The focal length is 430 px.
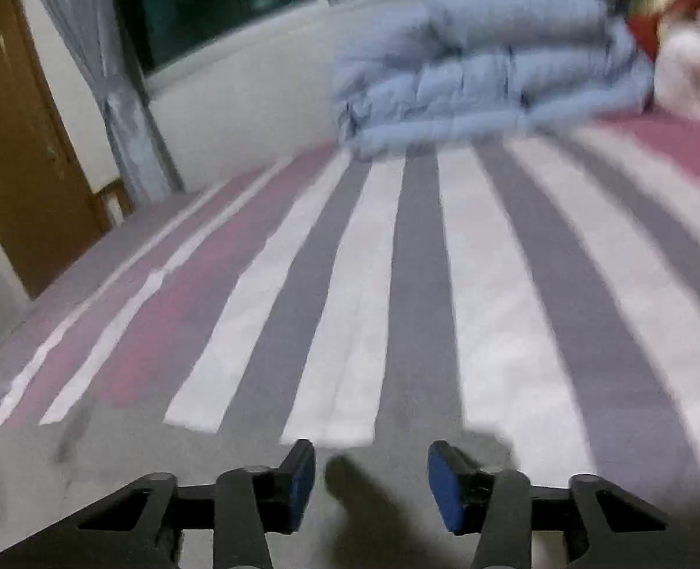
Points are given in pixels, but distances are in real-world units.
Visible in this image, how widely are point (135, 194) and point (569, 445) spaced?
1.72m

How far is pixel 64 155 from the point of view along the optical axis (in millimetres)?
1548

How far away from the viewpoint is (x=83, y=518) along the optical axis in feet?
0.20

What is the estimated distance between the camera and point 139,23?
140.4 cm

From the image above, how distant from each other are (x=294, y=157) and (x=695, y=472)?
95.0cm

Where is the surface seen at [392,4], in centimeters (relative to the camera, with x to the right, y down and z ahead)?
(13.1, -100.0, 129.8)

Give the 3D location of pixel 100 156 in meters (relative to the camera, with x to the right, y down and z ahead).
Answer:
(-1.051, -0.575, 1.559)

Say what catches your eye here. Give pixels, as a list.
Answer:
- pants (22, 486)

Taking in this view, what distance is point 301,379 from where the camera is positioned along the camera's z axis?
24.1cm

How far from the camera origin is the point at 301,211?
528mm

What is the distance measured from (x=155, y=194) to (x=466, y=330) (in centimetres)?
158.2

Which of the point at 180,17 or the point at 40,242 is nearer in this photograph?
the point at 180,17

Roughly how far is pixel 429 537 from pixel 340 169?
1.983 ft

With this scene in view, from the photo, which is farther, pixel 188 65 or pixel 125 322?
pixel 188 65

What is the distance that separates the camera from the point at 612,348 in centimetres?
18.2

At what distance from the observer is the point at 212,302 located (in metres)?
0.38

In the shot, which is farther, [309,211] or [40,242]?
[40,242]

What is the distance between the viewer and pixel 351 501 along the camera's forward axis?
158mm
